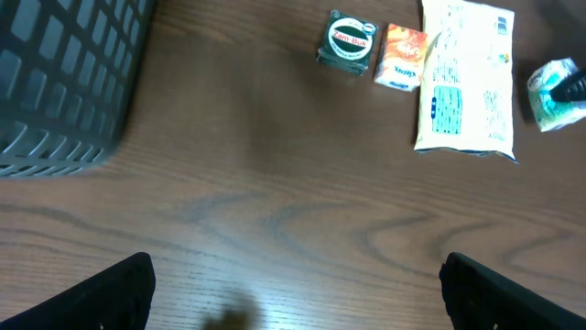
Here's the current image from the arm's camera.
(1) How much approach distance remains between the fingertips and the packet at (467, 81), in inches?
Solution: approx. 11.9 in
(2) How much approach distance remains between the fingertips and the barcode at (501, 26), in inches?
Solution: approx. 13.7 in
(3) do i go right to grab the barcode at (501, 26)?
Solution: yep
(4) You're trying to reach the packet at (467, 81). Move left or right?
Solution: right
